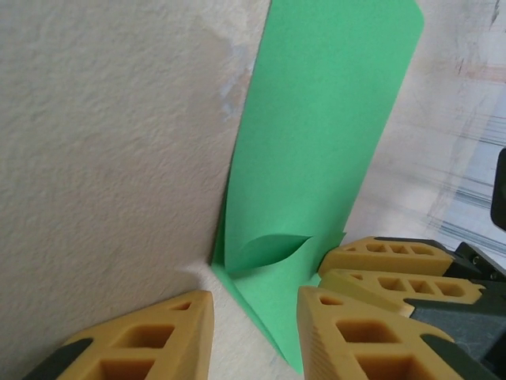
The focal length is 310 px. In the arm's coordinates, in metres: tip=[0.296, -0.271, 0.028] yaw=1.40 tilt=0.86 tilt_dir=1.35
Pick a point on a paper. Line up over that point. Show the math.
Paper: pixel (324, 142)
Where the gripper would land: (224, 281)
Error right in the picture ≈ 0.052 m
Error up in the picture ≈ 0.033 m
Picture right, in the arm's axes = (cos(yaw), sin(yaw)) = (cos(1.40), sin(1.40)) = (0.170, 0.985)
Picture up, in the arm's axes = (-sin(yaw), cos(yaw)) = (-0.985, 0.170)
Move = error right × picture right + error up × picture up = 0.052 × (0.170, 0.985) + 0.033 × (-0.985, 0.170) = (-0.024, 0.057) m
Target = tip + move = (0.296, -0.271) + (-0.024, 0.057) = (0.272, -0.214) m
Length of the move = √((-0.024)² + 0.057²) = 0.062 m
Lined up to begin with (within 0.02 m)? 0.062 ≥ 0.02, so no
